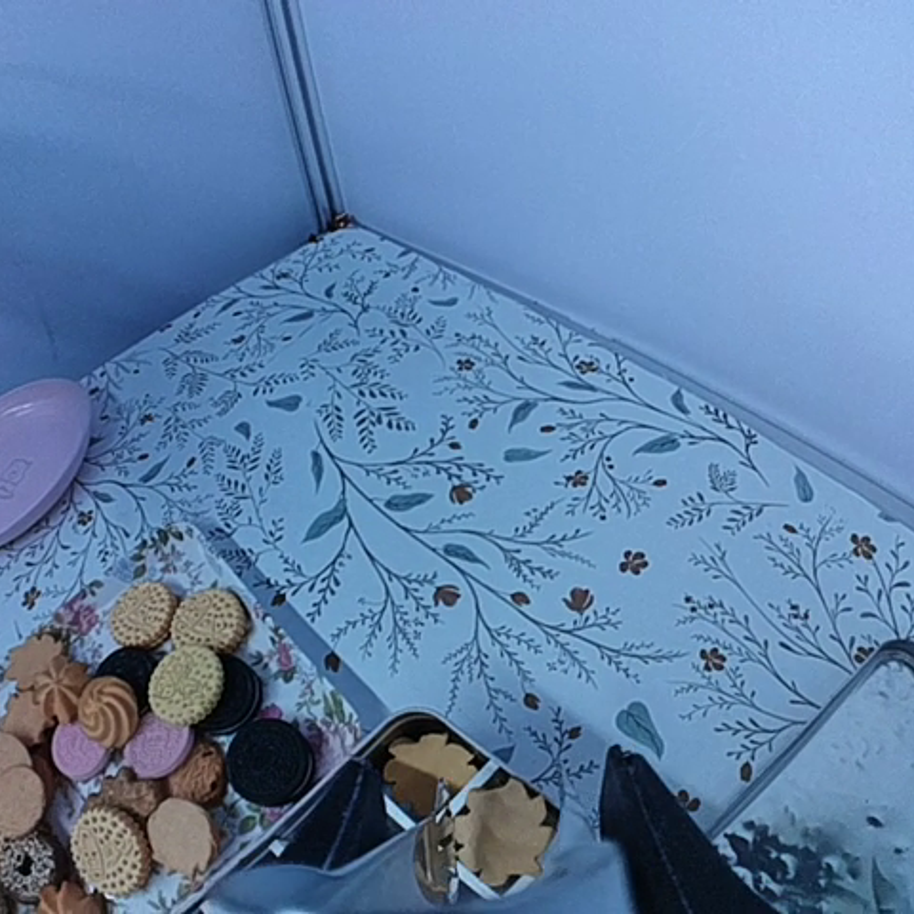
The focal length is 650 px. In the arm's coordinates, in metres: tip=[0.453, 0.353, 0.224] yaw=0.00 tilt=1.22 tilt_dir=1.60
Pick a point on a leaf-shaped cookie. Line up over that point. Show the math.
Leaf-shaped cookie: at (503, 836)
Spot straight below the gripper: (534, 900)
Error right in the image ≈ -0.010 m
Error up in the image ≈ 0.024 m
Image right, in the arm's axes = (cos(yaw), sin(yaw)) = (cos(0.00), sin(0.00)) = (1.000, 0.000)
Image up, in the arm's axes = (-sin(yaw), cos(yaw)) = (0.000, 1.000)
Move = error right · image right + error up · image up = -0.010 · (1.000, 0.000) + 0.024 · (0.000, 1.000) = (-0.010, 0.024) m
Goal = tip + move = (0.453, 0.353) + (-0.010, 0.024) = (0.443, 0.377) m
Distance to move = √((-0.010)² + 0.024²) = 0.026 m
Lined up to begin with (within 0.02 m)? 0.026 ≥ 0.02, so no
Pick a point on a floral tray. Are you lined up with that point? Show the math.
Floral tray: at (176, 556)
Spot straight below the gripper: (534, 900)
Error right in the image ≈ -0.224 m
Error up in the image ≈ 0.201 m
Image right, in the arm's axes = (cos(yaw), sin(yaw)) = (cos(0.00), sin(0.00)) = (1.000, 0.000)
Image up, in the arm's axes = (-sin(yaw), cos(yaw)) = (0.000, 1.000)
Move = error right · image right + error up · image up = -0.224 · (1.000, 0.000) + 0.201 · (0.000, 1.000) = (-0.224, 0.201) m
Goal = tip + move = (0.453, 0.353) + (-0.224, 0.201) = (0.229, 0.554) m
Distance to move = √((-0.224)² + 0.201²) = 0.301 m
Lined up (within 0.02 m)? 0.301 ≥ 0.02, so no
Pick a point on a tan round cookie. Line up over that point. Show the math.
Tan round cookie: at (210, 619)
Spot straight below the gripper: (534, 900)
Error right in the image ≈ -0.178 m
Error up in the image ≈ 0.147 m
Image right, in the arm's axes = (cos(yaw), sin(yaw)) = (cos(0.00), sin(0.00)) = (1.000, 0.000)
Image up, in the arm's axes = (-sin(yaw), cos(yaw)) = (0.000, 1.000)
Move = error right · image right + error up · image up = -0.178 · (1.000, 0.000) + 0.147 · (0.000, 1.000) = (-0.178, 0.147) m
Goal = tip + move = (0.453, 0.353) + (-0.178, 0.147) = (0.275, 0.500) m
Distance to move = √((-0.178)² + 0.147²) = 0.231 m
Lined up to begin with (within 0.02 m)? 0.231 ≥ 0.02, so no
